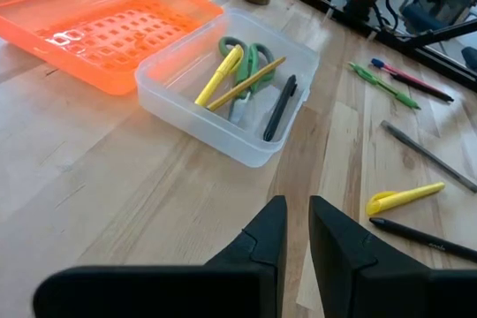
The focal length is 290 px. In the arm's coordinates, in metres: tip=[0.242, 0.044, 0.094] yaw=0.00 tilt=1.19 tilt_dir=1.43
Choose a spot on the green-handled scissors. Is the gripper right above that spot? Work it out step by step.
Green-handled scissors: pixel (248, 69)
Spot straight below the gripper: (236, 306)
Offset right in the image ≈ -0.018 m, ignoring height (the point only appears right of the landing spot because of the viewpoint)
Offset up in the image ≈ 0.253 m
Image right, in the arm's axes = (cos(yaw), sin(yaw)) = (cos(0.00), sin(0.00)) = (1.000, 0.000)
Image up, in the arm's axes = (-sin(yaw), cos(yaw)) = (0.000, 1.000)
Move = offset right × image right + offset up × image up = -0.018 × (1.000, 0.000) + 0.253 × (0.000, 1.000) = (-0.018, 0.253) m
New position = tip + move = (0.242, 0.044) + (-0.018, 0.253) = (0.224, 0.297) m
Distance to move = √((-0.018)² + 0.253²) = 0.254 m
Lined up (within 0.02 m)? 0.254 ≥ 0.02, so no
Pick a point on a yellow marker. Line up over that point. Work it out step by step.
Yellow marker: pixel (385, 200)
Spot straight below the gripper: (236, 306)
Offset right in the image ≈ 0.135 m
Offset up in the image ≈ 0.111 m
Image right, in the arm's axes = (cos(yaw), sin(yaw)) = (cos(0.00), sin(0.00)) = (1.000, 0.000)
Image up, in the arm's axes = (-sin(yaw), cos(yaw)) = (0.000, 1.000)
Move = offset right × image right + offset up × image up = 0.135 × (1.000, 0.000) + 0.111 × (0.000, 1.000) = (0.135, 0.111) m
New position = tip + move = (0.242, 0.044) + (0.135, 0.111) = (0.377, 0.155) m
Distance to move = √(0.135² + 0.111²) = 0.175 m
Lined up to begin with (within 0.02 m)? 0.175 ≥ 0.02, so no
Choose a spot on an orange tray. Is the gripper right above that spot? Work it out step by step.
Orange tray: pixel (93, 36)
Spot straight below the gripper: (236, 306)
Offset right in the image ≈ -0.177 m
Offset up in the image ≈ 0.226 m
Image right, in the arm's axes = (cos(yaw), sin(yaw)) = (cos(0.00), sin(0.00)) = (1.000, 0.000)
Image up, in the arm's axes = (-sin(yaw), cos(yaw)) = (0.000, 1.000)
Move = offset right × image right + offset up × image up = -0.177 × (1.000, 0.000) + 0.226 × (0.000, 1.000) = (-0.177, 0.226) m
New position = tip + move = (0.242, 0.044) + (-0.177, 0.226) = (0.065, 0.270) m
Distance to move = √((-0.177)² + 0.226²) = 0.287 m
Lined up (within 0.02 m)? 0.287 ≥ 0.02, so no
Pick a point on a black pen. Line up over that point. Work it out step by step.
Black pen: pixel (388, 225)
Spot straight below the gripper: (236, 306)
Offset right in the image ≈ 0.134 m
Offset up in the image ≈ 0.084 m
Image right, in the arm's axes = (cos(yaw), sin(yaw)) = (cos(0.00), sin(0.00)) = (1.000, 0.000)
Image up, in the arm's axes = (-sin(yaw), cos(yaw)) = (0.000, 1.000)
Move = offset right × image right + offset up × image up = 0.134 × (1.000, 0.000) + 0.084 × (0.000, 1.000) = (0.134, 0.084) m
New position = tip + move = (0.242, 0.044) + (0.134, 0.084) = (0.376, 0.128) m
Distance to move = √(0.134² + 0.084²) = 0.158 m
Lined up to begin with (within 0.02 m)? 0.158 ≥ 0.02, so no
